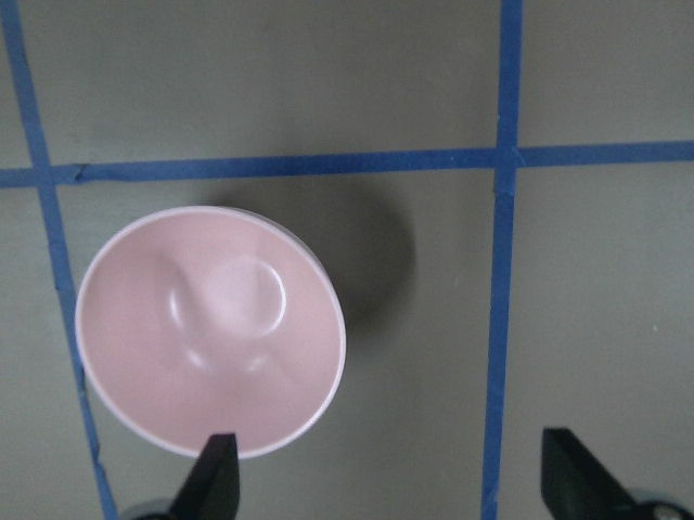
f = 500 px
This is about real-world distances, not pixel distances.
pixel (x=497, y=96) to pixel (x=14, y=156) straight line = 24.1 cm
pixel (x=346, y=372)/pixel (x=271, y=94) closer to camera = Pixel (x=271, y=94)
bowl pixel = (x=211, y=325)
